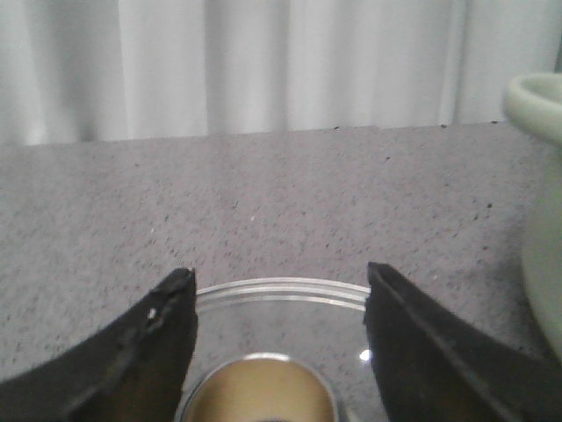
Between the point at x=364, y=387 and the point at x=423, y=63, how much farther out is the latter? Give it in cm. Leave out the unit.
30.3
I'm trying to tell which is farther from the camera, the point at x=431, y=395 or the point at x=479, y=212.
point at x=479, y=212
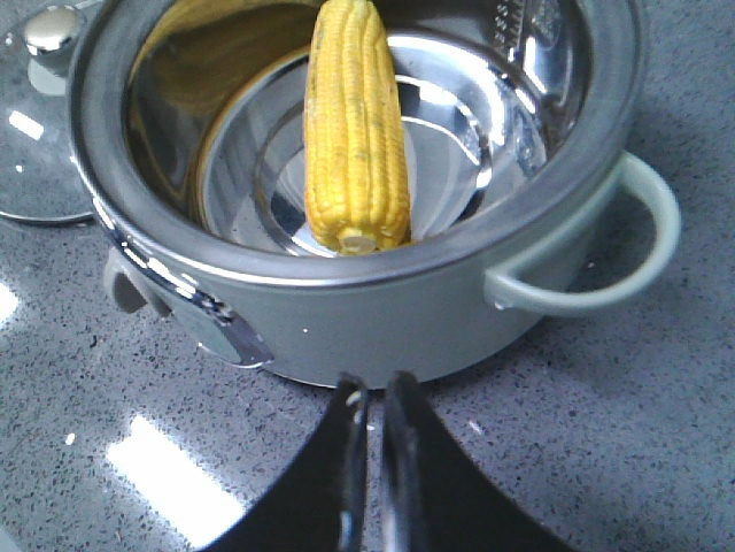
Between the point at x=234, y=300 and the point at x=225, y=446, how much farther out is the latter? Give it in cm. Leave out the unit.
8.5
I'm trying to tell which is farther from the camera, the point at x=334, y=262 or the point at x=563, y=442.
point at x=563, y=442
